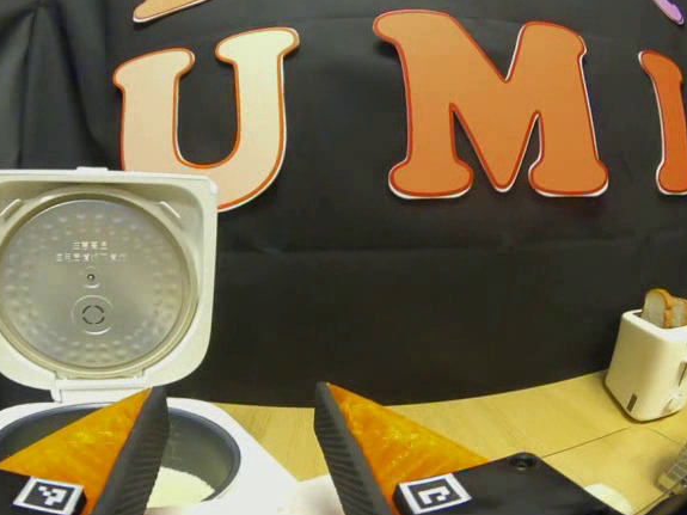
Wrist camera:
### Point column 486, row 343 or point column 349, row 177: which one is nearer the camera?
point column 349, row 177

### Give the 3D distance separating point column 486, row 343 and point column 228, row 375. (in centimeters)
42.6

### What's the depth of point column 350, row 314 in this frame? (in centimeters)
55.7

